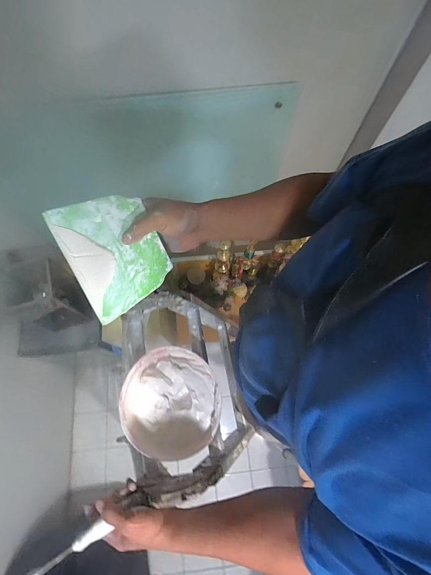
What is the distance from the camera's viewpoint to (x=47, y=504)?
2.054m

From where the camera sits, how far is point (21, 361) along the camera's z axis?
2.066 metres

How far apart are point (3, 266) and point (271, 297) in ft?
5.267

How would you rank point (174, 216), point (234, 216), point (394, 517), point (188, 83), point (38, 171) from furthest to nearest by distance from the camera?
point (38, 171) > point (188, 83) > point (234, 216) > point (174, 216) > point (394, 517)

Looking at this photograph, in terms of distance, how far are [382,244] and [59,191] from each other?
58.20 inches

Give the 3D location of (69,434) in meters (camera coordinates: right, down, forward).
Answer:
(-1.179, 1.187, 2.303)

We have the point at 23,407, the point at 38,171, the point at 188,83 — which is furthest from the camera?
the point at 23,407

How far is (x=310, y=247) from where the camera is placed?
34.6 centimetres

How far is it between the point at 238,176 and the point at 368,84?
64.7cm

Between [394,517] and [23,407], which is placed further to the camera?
[23,407]

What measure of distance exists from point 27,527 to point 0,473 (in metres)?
0.416

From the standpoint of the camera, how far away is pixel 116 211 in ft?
1.297

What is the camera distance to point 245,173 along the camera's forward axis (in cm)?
143.2

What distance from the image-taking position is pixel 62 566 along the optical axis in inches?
68.44

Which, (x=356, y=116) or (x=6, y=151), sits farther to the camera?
(x=356, y=116)

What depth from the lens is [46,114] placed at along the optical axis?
104.1 centimetres

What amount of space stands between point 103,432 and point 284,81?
8.629 ft

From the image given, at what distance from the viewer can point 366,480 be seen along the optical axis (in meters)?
0.226

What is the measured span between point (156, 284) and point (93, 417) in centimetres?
243.6

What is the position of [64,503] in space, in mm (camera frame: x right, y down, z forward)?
(-1116, 1596, 2108)

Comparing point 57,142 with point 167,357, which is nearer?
point 167,357

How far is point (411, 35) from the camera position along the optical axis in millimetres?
995

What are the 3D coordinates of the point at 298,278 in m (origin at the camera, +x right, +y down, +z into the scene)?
(0.097, -0.010, 0.332)
